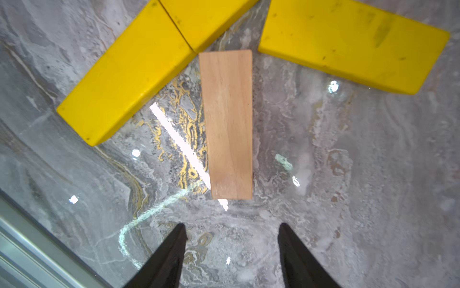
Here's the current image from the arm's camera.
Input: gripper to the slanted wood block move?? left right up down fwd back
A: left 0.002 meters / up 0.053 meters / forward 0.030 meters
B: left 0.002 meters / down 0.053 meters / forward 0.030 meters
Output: A
